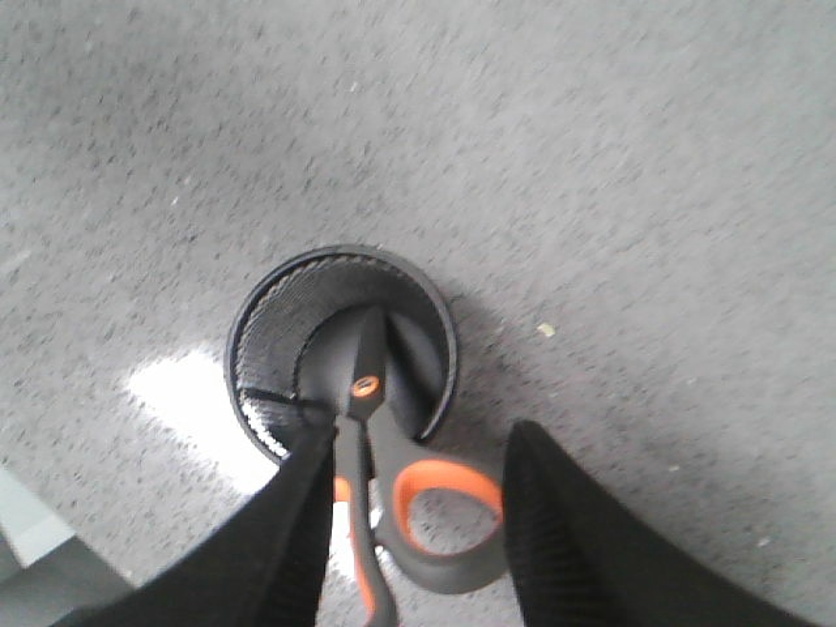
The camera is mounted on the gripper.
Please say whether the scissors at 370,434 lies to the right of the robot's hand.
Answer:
No
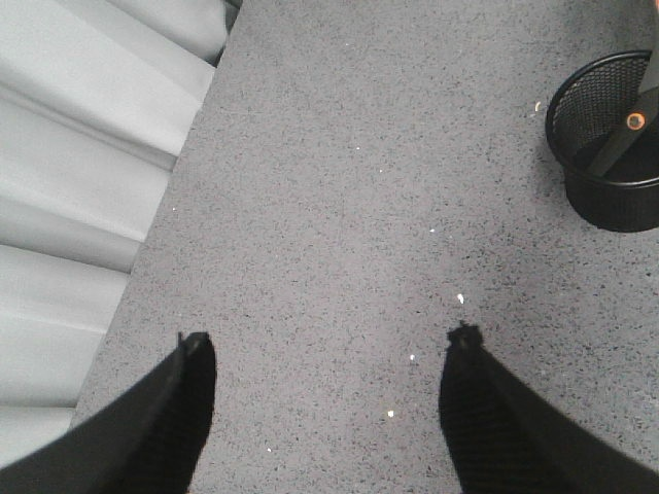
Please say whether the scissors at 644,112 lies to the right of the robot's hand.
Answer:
Yes
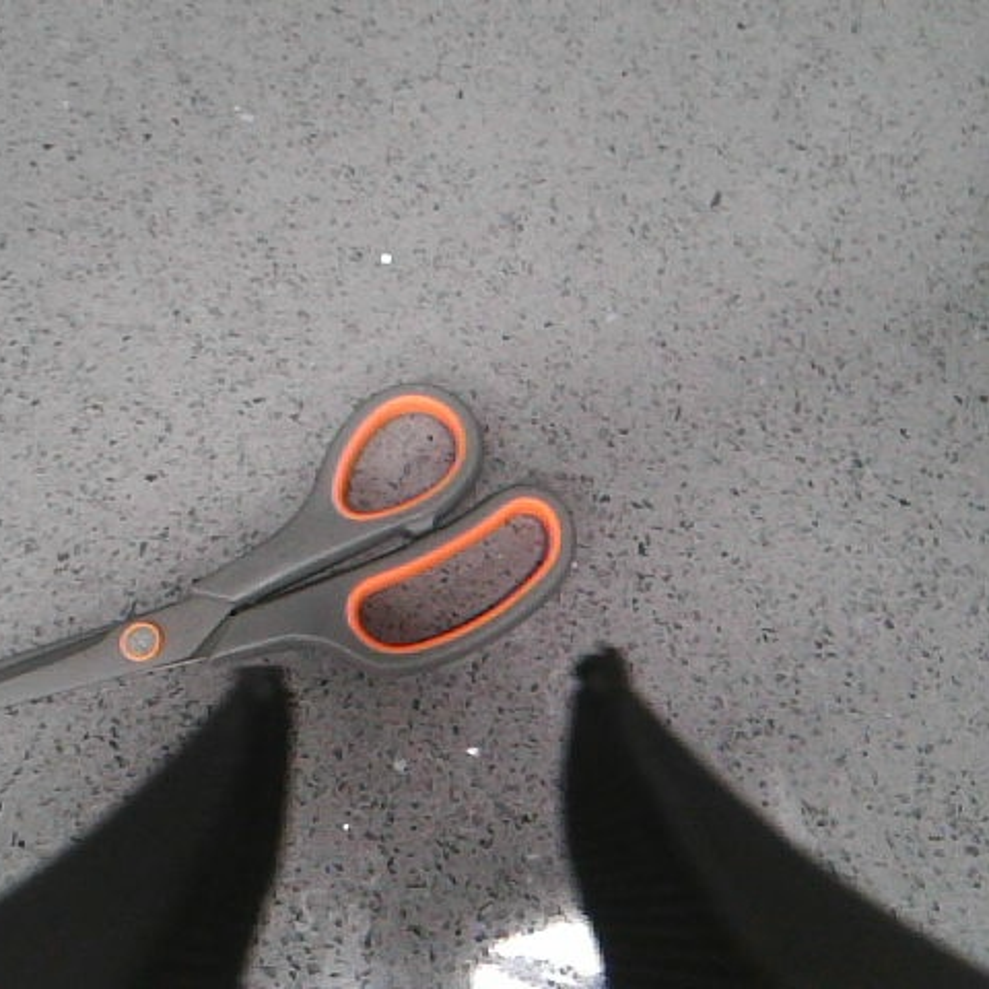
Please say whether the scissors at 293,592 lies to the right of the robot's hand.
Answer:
No
